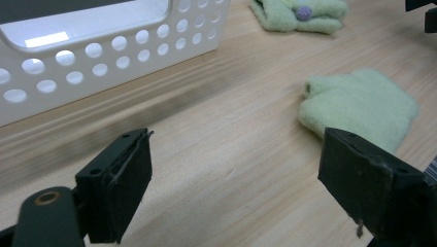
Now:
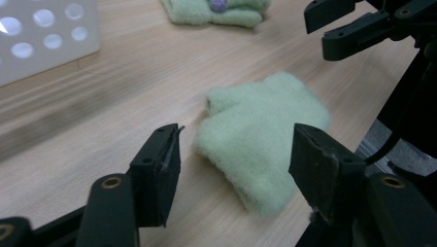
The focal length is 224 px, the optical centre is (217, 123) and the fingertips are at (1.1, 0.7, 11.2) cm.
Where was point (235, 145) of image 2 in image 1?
[338, 116]
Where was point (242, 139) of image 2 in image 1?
[343, 113]
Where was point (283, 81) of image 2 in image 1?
[369, 75]
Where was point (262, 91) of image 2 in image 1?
[352, 80]
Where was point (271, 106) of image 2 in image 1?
[363, 92]
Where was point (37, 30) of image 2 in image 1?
[176, 34]
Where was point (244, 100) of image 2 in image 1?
[338, 86]
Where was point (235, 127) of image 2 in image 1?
[336, 103]
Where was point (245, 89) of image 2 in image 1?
[337, 78]
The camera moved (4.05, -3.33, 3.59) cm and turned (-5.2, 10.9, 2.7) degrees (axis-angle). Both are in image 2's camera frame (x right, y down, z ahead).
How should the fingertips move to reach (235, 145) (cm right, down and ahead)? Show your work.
Same point in image 1: (338, 116)
Lens distortion: small
Without the rotation = (338, 116) rotated by (5.2, -10.9, -2.7) degrees = (287, 92)
Parallax in y = 92 - 145 = -53 px
Pixels from centre = 92 - 123 = -31 px
Depth = (focal length * move down - pixels from centre * move ahead) / parallax = (224 * (-3.33) - (-31) * 3.59) / (-53) = (-745.92 - (-111.29)) / (-53) = -634.63 / (-53) = 12.0 cm
Right of the camera = (x - centre x) * depth / focal length = (235 - 217) * 12.0 / 224 = 1.0 cm
Down from the camera = (y - centre y) * depth / focal length = (145 - 123) * 12.0 / 224 = 1.2 cm
Offset = (right, down, depth) - fingertips = (1.0, 1.2, 12.0) - (1.1, 0.7, 11.2) = (-0.1, 0.5, 0.8) cm
Between the fingers? maybe
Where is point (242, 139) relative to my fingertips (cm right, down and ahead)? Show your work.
Same point in image 1: (343, 113)
Lens distortion: small
Without the rotation = (343, 113) rotated by (5.2, -10.9, -2.7) degrees = (292, 90)
Parallax in x = 292 - 242 = 50 px
Pixels from centre = 292 - 217 = 75 px
Depth = (focal length * move right - pixels from centre * move ahead) / parallax = (224 * 4.05 - 75 * 3.59) / 50 = (907.2 - 269.25) / 50 = 637.95 / 50 = 12.8 cm
Right of the camera = (x - centre x) * depth / focal length = (242 - 217) * 12.8 / 224 = 1.4 cm
Down from the camera = (y - centre y) * depth / focal length = (139 - 123) * 12.8 / 224 = 0.9 cm
Offset = (right, down, depth) - fingertips = (1.4, 0.9, 12.8) - (1.1, 0.7, 11.2) = (0.3, 0.2, 1.6) cm
Between the fingers? maybe
